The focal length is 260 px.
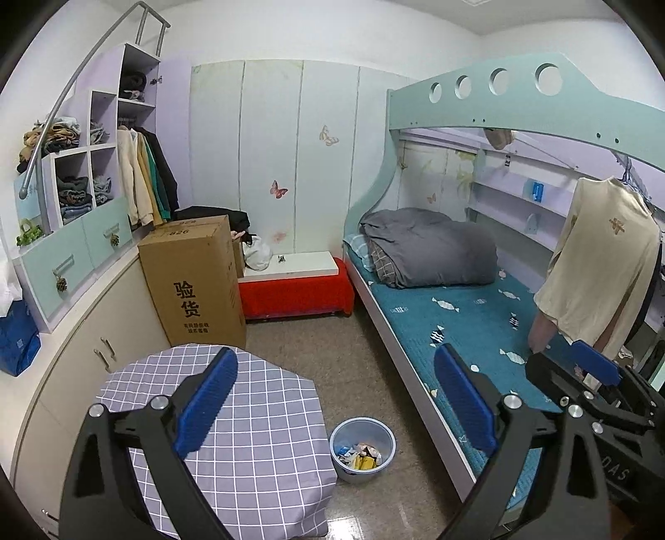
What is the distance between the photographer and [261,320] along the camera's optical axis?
1.811 meters

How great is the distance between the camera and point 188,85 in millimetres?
1117

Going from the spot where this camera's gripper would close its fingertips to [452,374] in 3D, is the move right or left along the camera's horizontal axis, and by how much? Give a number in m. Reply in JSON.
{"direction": "right", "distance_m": 0.050}

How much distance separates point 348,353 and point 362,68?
1.971 meters

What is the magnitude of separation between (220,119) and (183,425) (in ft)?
6.026

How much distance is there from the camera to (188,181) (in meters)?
1.445

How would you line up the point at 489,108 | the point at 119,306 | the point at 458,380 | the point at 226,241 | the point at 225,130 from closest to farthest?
the point at 458,380
the point at 489,108
the point at 119,306
the point at 226,241
the point at 225,130

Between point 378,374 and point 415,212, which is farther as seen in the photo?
point 415,212

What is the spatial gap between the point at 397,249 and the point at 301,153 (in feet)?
3.006

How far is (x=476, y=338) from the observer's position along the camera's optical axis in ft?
3.533

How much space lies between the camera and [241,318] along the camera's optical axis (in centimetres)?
153.2

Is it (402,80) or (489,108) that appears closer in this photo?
(489,108)

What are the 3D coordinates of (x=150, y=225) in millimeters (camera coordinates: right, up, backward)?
(-1061, 303, -1179)

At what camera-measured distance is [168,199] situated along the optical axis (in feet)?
4.110

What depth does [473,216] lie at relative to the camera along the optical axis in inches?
81.54

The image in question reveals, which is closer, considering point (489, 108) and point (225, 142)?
point (489, 108)

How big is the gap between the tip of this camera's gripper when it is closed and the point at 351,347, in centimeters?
155.4

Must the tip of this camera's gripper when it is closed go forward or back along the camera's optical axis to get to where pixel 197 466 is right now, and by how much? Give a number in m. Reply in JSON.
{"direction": "forward", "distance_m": 0.198}

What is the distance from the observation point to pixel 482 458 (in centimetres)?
54.0

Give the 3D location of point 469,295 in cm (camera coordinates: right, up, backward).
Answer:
(83.2, -11.1, -141.1)

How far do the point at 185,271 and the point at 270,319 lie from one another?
0.851 m

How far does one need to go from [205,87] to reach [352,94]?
1027 millimetres

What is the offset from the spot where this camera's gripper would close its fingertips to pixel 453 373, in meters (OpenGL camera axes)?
(0.050, -0.005, 0.037)

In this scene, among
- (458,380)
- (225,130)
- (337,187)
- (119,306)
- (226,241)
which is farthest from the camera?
(337,187)

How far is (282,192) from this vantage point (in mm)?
1703

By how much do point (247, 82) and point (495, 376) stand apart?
7.071 feet

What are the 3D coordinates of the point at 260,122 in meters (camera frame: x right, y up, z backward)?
(-0.487, 1.033, -1.430)
